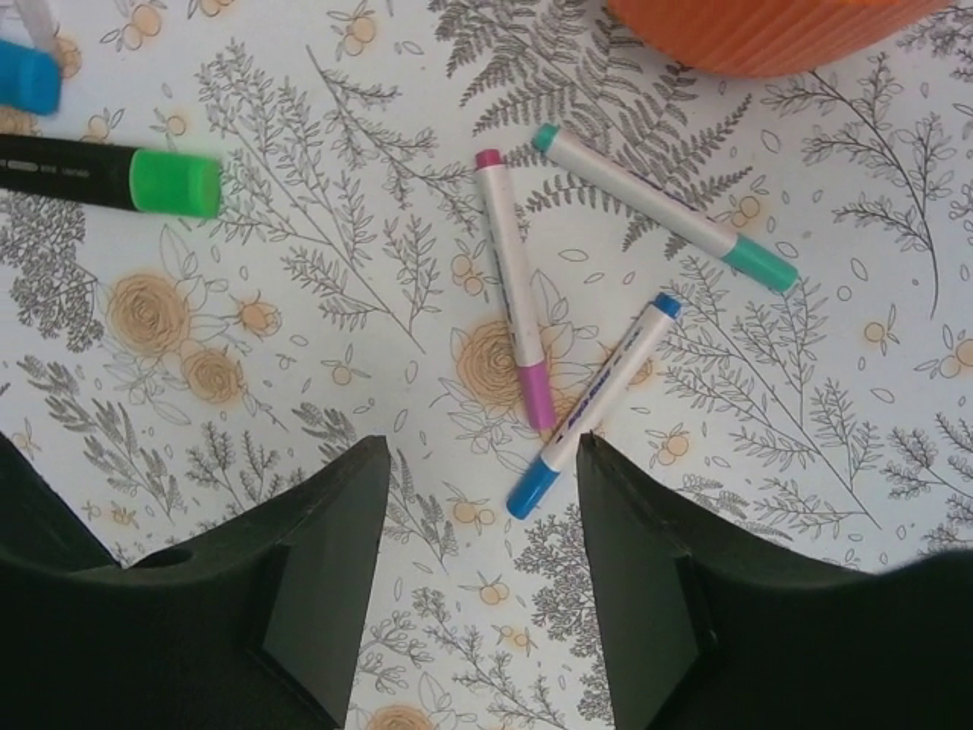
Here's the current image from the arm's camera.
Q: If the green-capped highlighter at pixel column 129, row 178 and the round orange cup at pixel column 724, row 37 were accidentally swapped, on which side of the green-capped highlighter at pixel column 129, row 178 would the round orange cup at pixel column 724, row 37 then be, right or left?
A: left
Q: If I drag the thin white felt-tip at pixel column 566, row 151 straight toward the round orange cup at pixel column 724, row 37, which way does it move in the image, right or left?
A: right
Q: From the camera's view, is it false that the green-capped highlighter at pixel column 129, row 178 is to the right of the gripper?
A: yes
